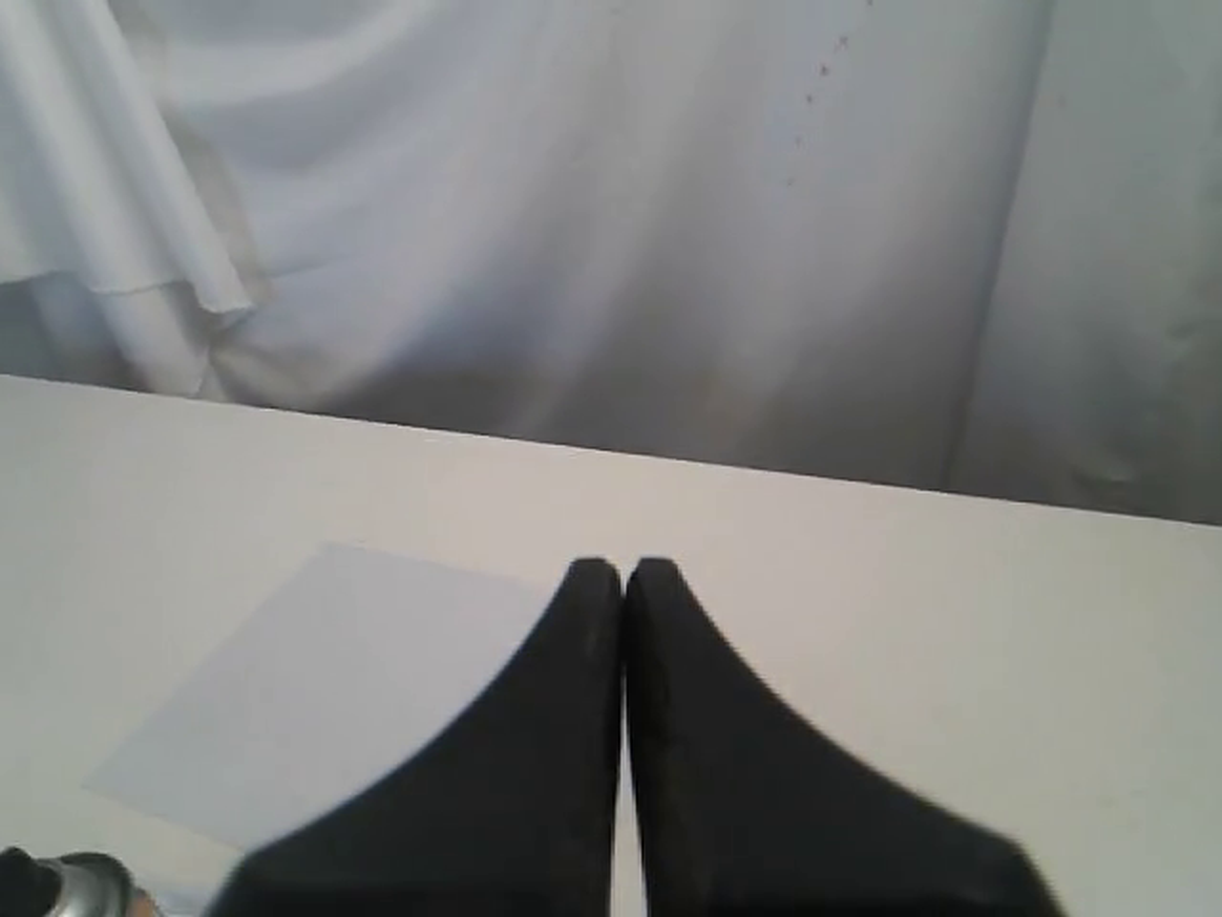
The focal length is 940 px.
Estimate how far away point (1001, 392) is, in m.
0.76
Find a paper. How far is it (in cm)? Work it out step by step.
Pixel: (375, 648)
Edges: (191, 829), (450, 569)
Span in pixels = √((450 - 191)² + (829 - 569)²) = 367 px
True span ≈ 21.1 cm
Distance from the camera = focal length · true span / span in pixels = 940 · 21.1 / 367 = 54.0 cm
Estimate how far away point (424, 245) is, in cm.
90.2
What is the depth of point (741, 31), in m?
0.72
